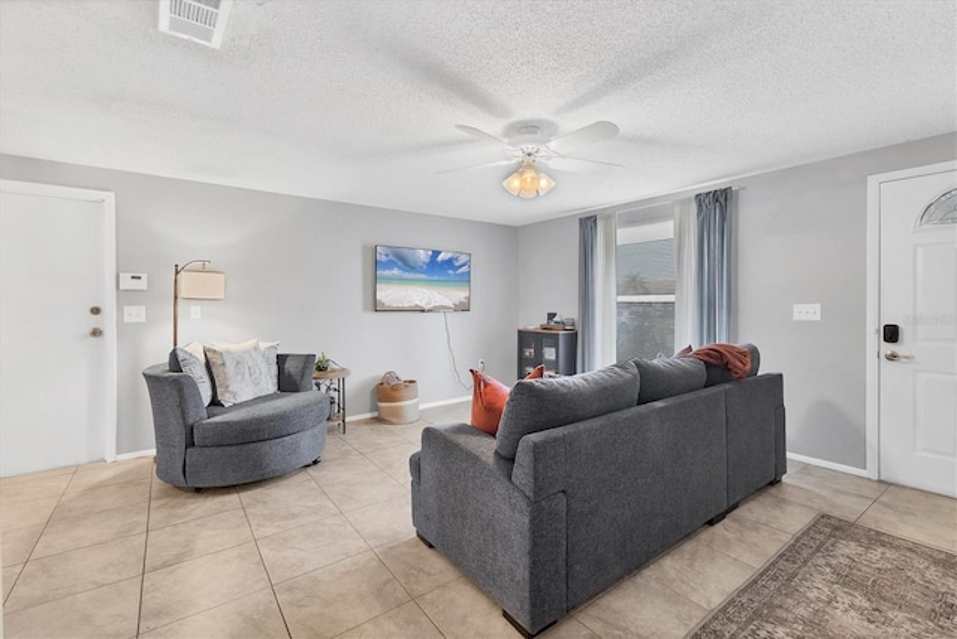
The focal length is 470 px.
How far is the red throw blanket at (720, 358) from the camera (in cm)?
283.4
